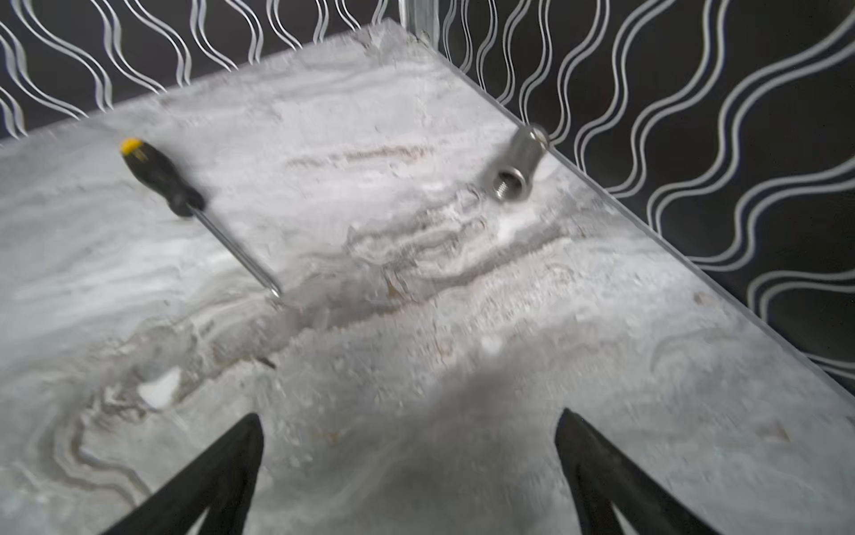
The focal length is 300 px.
In the image from the wrist camera, what shift lines the gripper up on the screwdriver near (162, 179)? Answer: Left: 19.7 centimetres; up: 3.8 centimetres.
Determine the axial distance between the fingertips and the screwdriver near (162, 179). Answer: 16.9 centimetres.
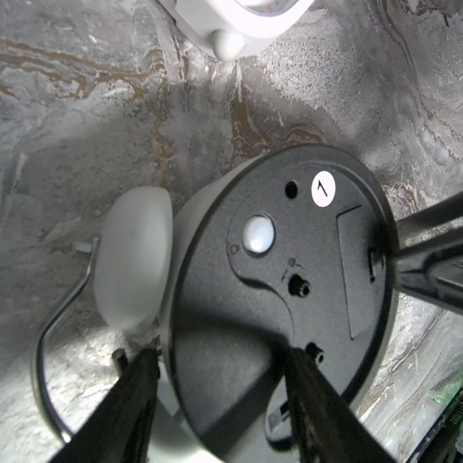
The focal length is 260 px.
In the image from the wrist camera, what shift lines the gripper up on the closed rectangular cover near (356, 272)? Answer: Right: 5.9 centimetres; up: 1.7 centimetres.
Determine the axial distance between the fingertips and the closed rectangular cover near (356, 272). Answer: 3.0 centimetres.
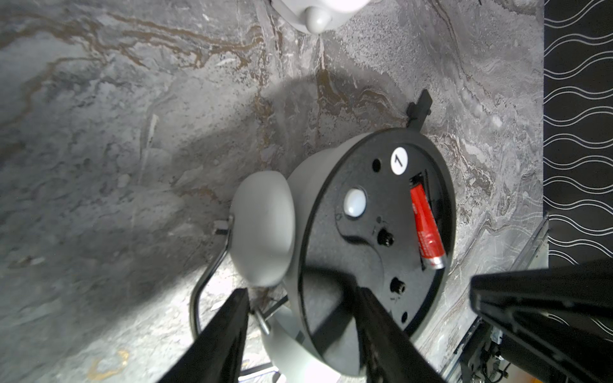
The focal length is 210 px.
In the image from the wrist camera, what shift lines the gripper up on the red battery near (427, 229)? Answer: Right: 6.7 centimetres; up: 1.5 centimetres.
Determine the axial distance between the fingertips and the red battery near (427, 229). Answer: 3.0 centimetres.
